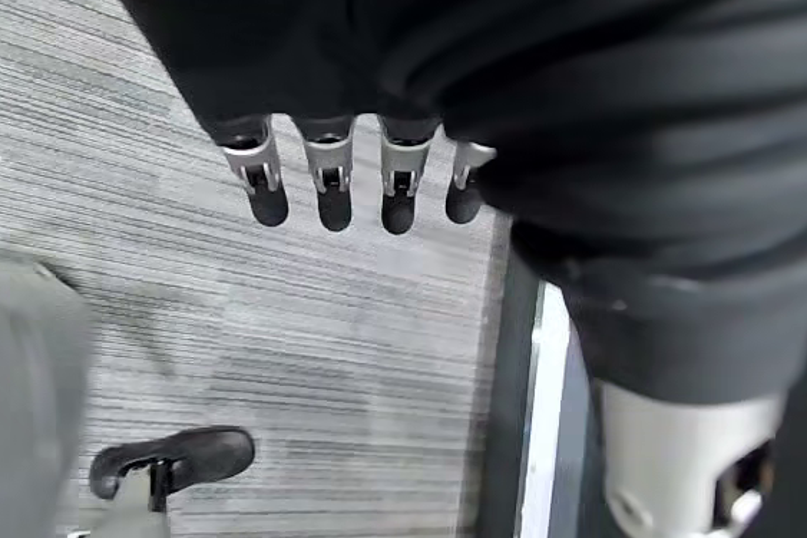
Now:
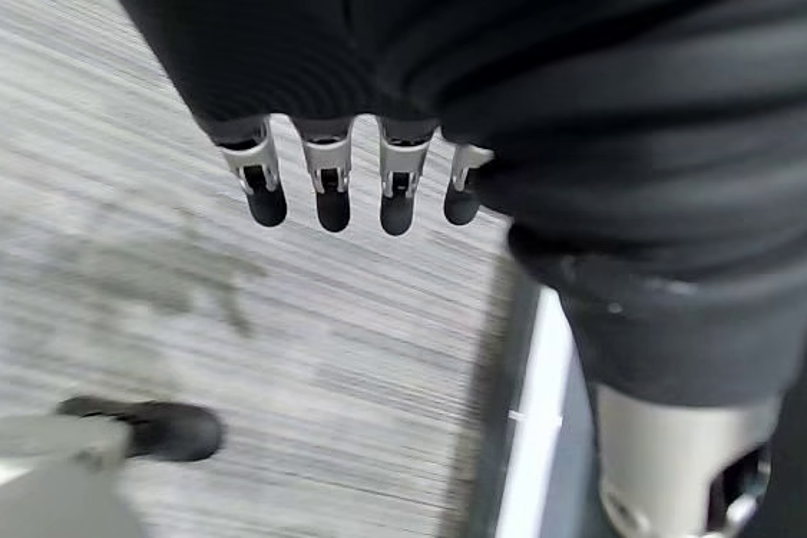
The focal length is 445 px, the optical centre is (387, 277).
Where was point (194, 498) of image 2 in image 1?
[246, 329]
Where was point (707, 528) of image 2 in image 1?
on the gripper
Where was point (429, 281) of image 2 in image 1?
hidden
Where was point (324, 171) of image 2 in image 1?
on the gripper
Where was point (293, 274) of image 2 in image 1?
hidden
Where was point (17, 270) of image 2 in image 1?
[61, 118]
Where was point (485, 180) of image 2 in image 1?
on the gripper
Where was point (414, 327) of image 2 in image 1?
hidden
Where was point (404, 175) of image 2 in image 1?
on the gripper
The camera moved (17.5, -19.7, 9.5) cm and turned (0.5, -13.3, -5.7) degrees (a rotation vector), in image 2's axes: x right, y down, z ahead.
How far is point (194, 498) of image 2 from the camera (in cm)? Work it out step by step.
In image 1: (246, 329)
Lens distortion: small
Corrected for the turn = (246, 329) rotated by (-0.5, 13.3, 5.7) degrees = (349, 322)
Disparity in y = 322 - 498 = -176 px
Pixels from centre = 322 - 277 = 45 px
Depth = (focal length * move down - pixels from centre * move ahead) / disparity = (445 * (-19.7) - 45 * 9.5) / (-176) = (-8766.5 - 427.5) / (-176) = -9194 / (-176) = 52.2 cm
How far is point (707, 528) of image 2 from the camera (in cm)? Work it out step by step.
In image 1: it moves with the camera, so can't triangulate
Depth: about 8.4 cm
